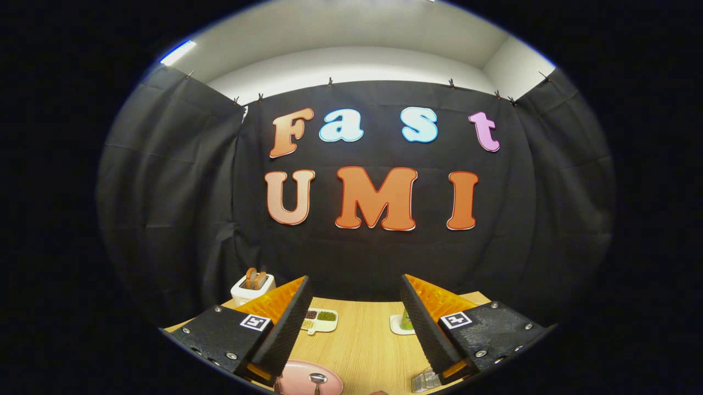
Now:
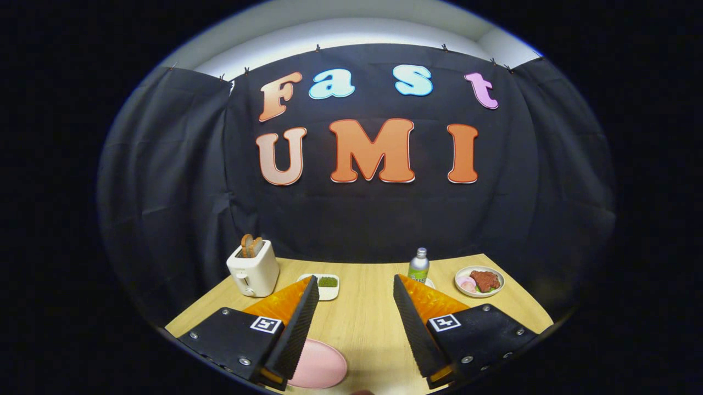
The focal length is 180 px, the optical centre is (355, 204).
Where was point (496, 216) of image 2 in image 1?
[492, 257]
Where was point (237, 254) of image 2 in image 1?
[241, 285]
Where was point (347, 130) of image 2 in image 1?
[354, 177]
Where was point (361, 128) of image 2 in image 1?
[367, 176]
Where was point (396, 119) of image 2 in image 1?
[401, 168]
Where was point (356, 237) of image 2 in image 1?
[356, 278]
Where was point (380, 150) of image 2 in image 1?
[384, 199]
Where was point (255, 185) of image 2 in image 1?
[260, 220]
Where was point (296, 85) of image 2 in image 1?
[308, 123]
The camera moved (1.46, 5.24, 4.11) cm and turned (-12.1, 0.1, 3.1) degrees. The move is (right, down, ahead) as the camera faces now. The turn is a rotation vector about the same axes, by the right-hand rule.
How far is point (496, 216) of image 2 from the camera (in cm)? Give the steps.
Match in image 1: (492, 257)
Lens distortion: too large to triangulate
Estimated depth ≈ 66.5 cm
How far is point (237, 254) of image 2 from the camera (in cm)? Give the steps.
Match in image 1: (241, 285)
Lens distortion: too large to triangulate
Estimated depth ≈ 45.9 cm
